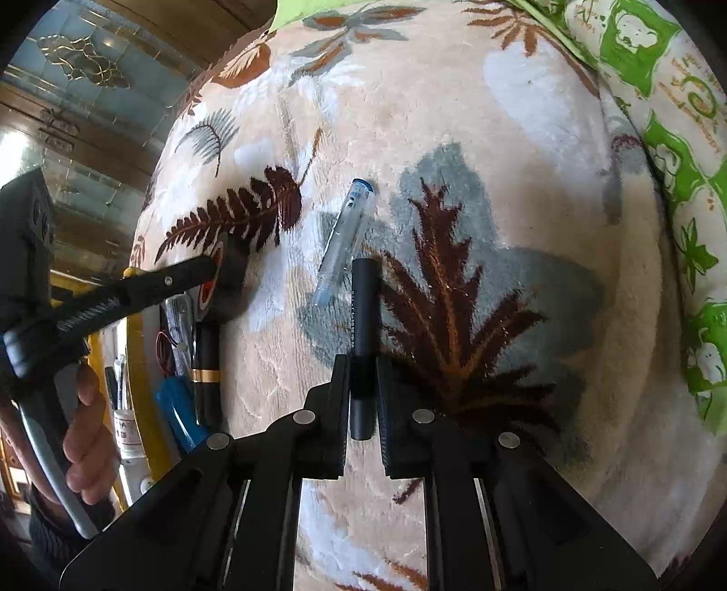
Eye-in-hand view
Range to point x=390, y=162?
0.135 meters.

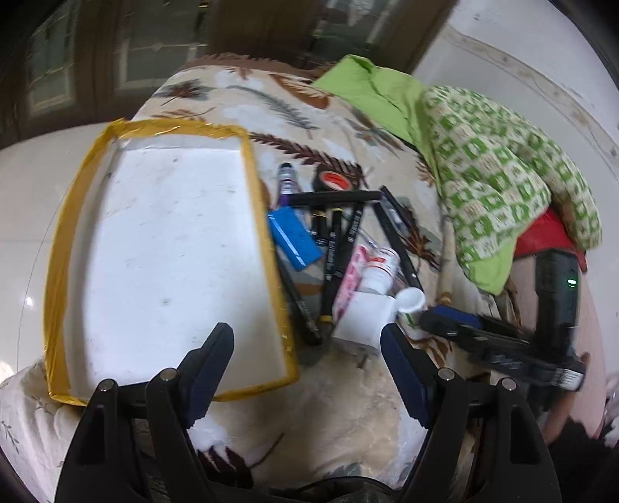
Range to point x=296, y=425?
0.165 meters.

